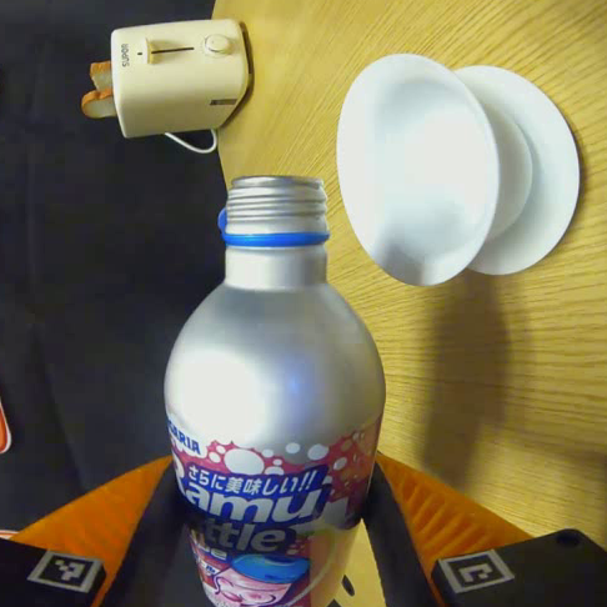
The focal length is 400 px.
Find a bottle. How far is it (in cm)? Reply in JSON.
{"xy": [272, 372], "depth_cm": 8.8}
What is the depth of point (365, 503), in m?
0.111
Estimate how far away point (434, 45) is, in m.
0.147
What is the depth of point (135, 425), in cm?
49.4
